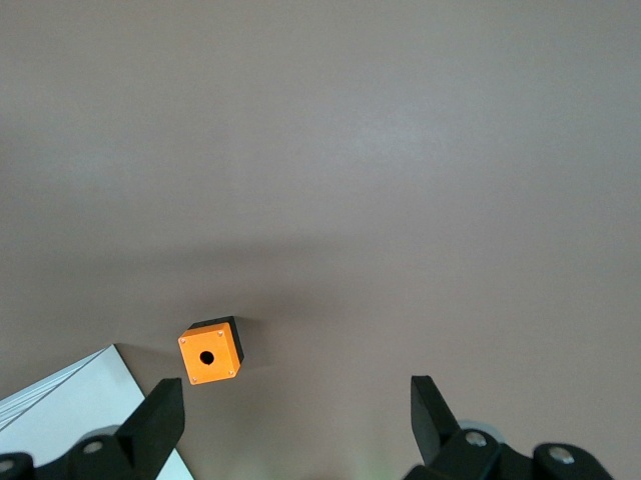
Q: Straight-line distance, the orange box seen at (211, 353) to the surface at (498, 272)?
A: 468 mm
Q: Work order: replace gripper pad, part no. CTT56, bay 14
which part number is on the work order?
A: CTT56
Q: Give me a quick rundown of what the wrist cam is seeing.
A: Mostly a plain grey-beige surface with soft shadows and faint reflections. A small orange and black block sits left of center in the lower half, next to a white layered stack in the corner. Two black gripper fingers come in from the bottom.
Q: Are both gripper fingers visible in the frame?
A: Yes, both can be seen along the bottom edge.
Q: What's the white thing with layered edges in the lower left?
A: Looks like a stack of white sheets
